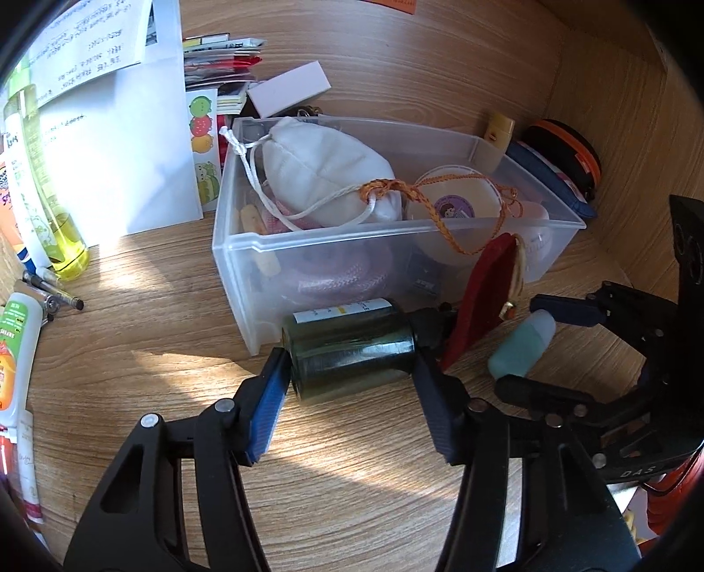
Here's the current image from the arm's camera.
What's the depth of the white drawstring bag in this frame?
113 mm or so.
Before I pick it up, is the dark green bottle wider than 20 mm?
Yes.
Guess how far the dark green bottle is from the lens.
Estimated at 103 mm.
